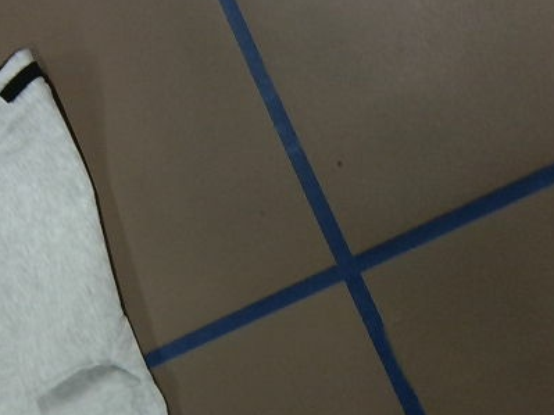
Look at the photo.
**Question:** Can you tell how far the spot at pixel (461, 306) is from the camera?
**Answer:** ~0.344 m.

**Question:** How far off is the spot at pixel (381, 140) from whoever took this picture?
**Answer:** ~0.367 m.

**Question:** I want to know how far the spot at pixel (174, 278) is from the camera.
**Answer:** ~0.398 m.

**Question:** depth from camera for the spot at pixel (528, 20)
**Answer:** ~0.350 m.

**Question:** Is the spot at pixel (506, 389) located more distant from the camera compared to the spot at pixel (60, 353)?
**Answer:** No.

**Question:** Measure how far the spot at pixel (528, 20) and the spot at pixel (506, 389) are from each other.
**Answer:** ~0.194 m.

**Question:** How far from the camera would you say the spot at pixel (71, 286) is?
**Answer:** ~0.403 m.

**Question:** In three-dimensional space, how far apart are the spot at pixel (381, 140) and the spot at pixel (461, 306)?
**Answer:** ~0.100 m.

